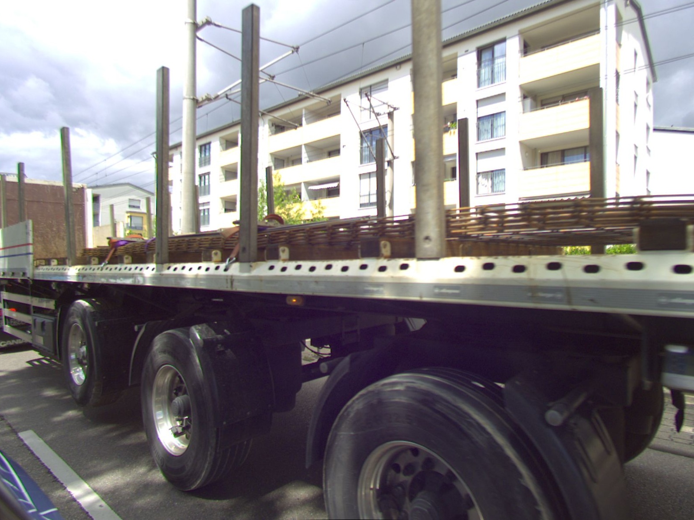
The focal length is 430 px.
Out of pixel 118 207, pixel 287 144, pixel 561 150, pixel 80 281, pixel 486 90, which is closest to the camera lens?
pixel 561 150

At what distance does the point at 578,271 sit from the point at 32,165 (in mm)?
6235

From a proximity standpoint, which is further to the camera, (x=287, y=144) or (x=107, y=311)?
(x=107, y=311)

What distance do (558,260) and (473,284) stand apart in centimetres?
40

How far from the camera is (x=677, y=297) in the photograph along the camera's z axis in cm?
100

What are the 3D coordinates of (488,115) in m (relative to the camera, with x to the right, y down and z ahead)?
(0.42, -0.41, 1.27)

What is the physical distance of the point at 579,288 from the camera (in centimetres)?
124

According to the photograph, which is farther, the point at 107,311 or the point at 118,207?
the point at 118,207

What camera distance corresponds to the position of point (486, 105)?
1.28 meters

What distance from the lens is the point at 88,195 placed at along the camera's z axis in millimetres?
10733

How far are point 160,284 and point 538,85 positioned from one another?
2407 millimetres

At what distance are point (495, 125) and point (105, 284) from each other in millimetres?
3222

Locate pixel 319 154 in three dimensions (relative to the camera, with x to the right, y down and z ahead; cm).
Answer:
(-13, -48, 203)

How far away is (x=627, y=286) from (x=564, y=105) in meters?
0.51

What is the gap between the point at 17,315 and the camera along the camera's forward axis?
719cm

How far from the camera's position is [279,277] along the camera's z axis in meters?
2.34

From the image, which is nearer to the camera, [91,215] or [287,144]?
[287,144]

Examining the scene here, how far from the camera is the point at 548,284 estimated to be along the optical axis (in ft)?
4.06

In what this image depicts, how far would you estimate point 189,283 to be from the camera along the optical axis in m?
2.61

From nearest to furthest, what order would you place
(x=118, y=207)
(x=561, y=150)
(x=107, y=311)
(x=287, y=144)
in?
(x=561, y=150), (x=287, y=144), (x=107, y=311), (x=118, y=207)

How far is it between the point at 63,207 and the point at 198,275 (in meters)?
10.0

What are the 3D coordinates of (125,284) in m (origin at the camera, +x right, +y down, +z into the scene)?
(-1.61, 0.18, 3.19)

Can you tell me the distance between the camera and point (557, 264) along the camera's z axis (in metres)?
1.15
